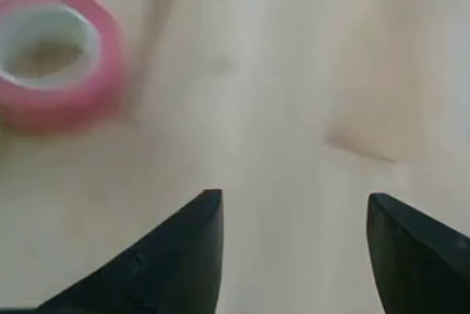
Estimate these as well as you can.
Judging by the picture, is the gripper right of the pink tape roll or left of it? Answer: Right
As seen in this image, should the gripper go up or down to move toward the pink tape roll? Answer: Up
